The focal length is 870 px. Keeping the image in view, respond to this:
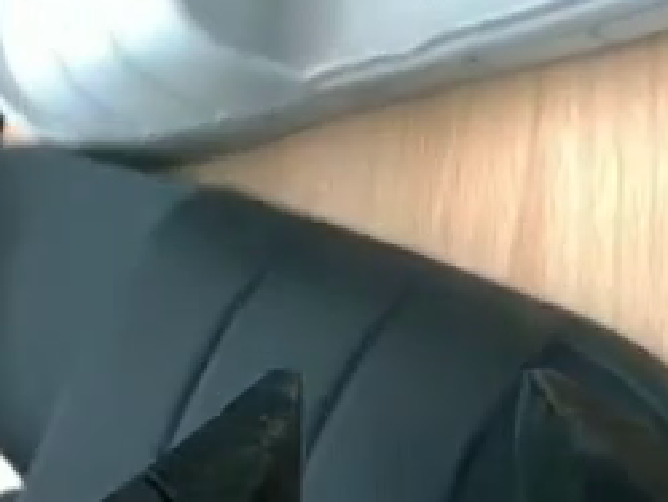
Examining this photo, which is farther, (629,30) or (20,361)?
(20,361)

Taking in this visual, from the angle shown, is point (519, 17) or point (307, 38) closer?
point (519, 17)

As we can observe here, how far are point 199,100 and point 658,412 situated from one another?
11.3cm

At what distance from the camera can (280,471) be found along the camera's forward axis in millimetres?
85

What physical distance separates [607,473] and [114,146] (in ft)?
0.573

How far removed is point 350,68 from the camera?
0.178 metres

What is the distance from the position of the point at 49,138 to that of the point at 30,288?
0.042 m

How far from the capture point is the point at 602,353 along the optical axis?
14.2 centimetres

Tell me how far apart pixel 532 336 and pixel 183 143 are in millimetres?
109

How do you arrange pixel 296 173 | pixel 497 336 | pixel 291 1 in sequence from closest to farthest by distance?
pixel 497 336
pixel 291 1
pixel 296 173

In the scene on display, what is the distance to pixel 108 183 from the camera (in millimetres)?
211

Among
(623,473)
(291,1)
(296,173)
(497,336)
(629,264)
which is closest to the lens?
(623,473)

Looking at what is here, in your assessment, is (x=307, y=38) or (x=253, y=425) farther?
(x=307, y=38)

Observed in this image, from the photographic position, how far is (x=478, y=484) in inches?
5.10

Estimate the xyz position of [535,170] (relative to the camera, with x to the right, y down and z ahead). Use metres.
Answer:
(0.041, -0.016, 0.179)

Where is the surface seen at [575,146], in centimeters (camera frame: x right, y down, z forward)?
(4.9, -2.1, 17.5)

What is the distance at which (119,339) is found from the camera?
18.8 centimetres

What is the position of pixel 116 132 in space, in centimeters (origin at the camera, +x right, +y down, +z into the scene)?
(-5.4, -2.9, 21.7)

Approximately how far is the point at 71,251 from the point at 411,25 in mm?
98

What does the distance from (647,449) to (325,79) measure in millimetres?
117

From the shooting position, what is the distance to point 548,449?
0.301 feet

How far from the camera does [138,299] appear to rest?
0.189m

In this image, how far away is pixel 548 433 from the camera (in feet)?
0.301
